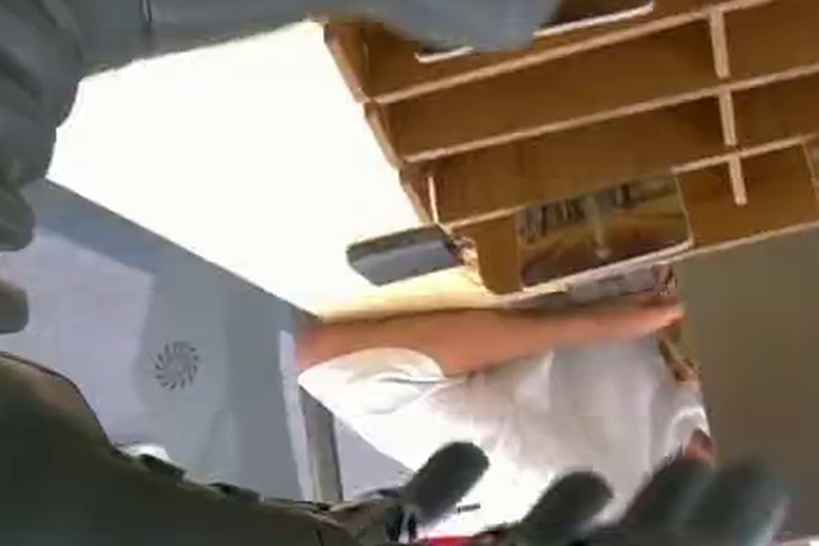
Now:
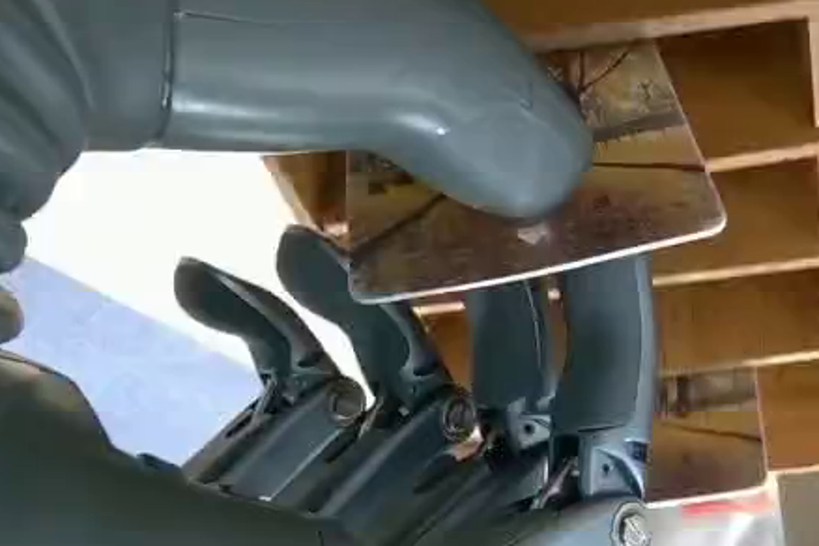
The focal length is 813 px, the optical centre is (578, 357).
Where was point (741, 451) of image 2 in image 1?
[673, 227]
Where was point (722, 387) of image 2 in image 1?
[655, 188]
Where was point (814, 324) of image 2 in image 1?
[712, 139]
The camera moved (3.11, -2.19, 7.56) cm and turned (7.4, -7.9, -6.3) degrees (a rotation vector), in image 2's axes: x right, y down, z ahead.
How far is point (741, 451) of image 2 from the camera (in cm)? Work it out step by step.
Same point in image 1: (673, 227)
Lens distortion: small
Corrected for the turn = (673, 227) rotated by (-7.4, 7.9, 6.3) degrees = (796, 349)
Disparity in y = 349 − 451 = -102 px
Pixels from centre = 349 − 357 = -8 px
Depth = (focal length × move down − pixels from centre × move ahead) ÷ disparity = (813 × (-2.19) − (-8) × 7.56) ÷ (-102) = (-1780.47 − (-60.48)) ÷ (-102) = -1719.99 ÷ (-102) = 16.9 cm
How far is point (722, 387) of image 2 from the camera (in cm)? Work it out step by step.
Same point in image 1: (655, 188)
Lens distortion: small
Corrected for the turn = (655, 188) rotated by (-7.4, 7.9, 6.3) degrees = (780, 308)
Disparity in y = 308 − 387 = -79 px
Pixels from centre = 308 − 357 = -49 px
Depth = (focal length × move down − pixels from centre × move ahead) ÷ disparity = (813 × (-2.19) − (-49) × 7.56) ÷ (-79) = (-1780.47 − (-370.44)) ÷ (-79) = -1410.03 ÷ (-79) = 17.8 cm
